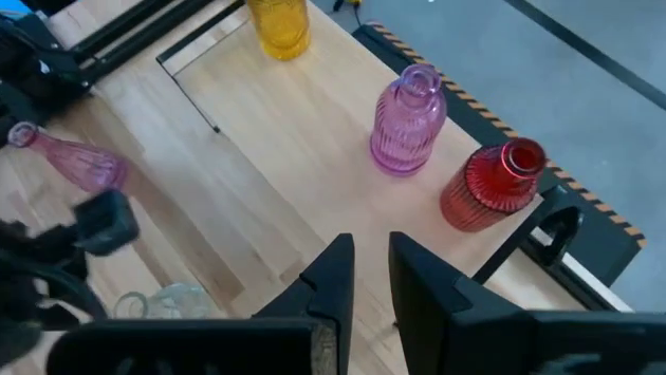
### Tell which is farther away: point (x=429, y=296) or point (x=267, y=152).
Point (x=267, y=152).

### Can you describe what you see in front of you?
I'm looking down at a wooden work surface with several coloured glass bottles or vases on it: yellow, purple-pink, red, pink and clear. The pink one on the left and the clear one near the bottom are lying on their sides, while the others stand upright. My black gripper fingers are at the bottom, with dark equipment on the left and a grey floor edged by a striped mat at the upper right.

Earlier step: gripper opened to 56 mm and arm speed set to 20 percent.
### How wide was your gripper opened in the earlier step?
56 mm

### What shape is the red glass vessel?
It is a rounded, ribbed cylinder that narrows to a short neck with a round opening.

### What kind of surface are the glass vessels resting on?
A light wooden tabletop

### Say how far the point seen at (x=310, y=156) is from point (x=550, y=61). A rough figure will do. Write numbers in words.
One hundred sixty-four centimetres.

